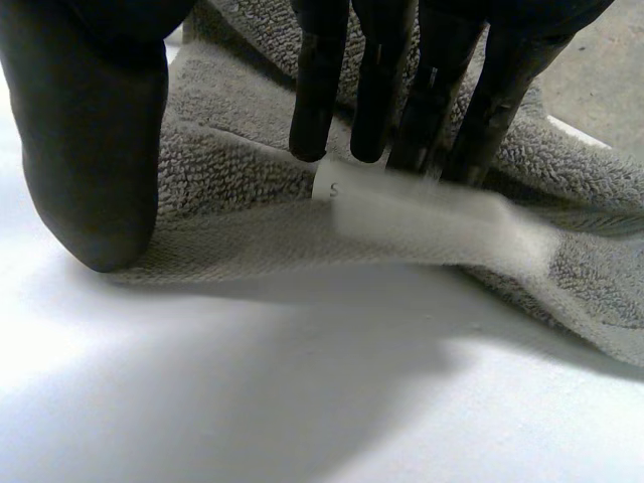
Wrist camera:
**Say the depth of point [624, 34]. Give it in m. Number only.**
0.553

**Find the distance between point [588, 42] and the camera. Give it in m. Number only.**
0.587

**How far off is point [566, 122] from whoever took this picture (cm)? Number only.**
62.3

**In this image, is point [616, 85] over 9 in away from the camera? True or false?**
true

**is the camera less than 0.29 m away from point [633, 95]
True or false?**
false

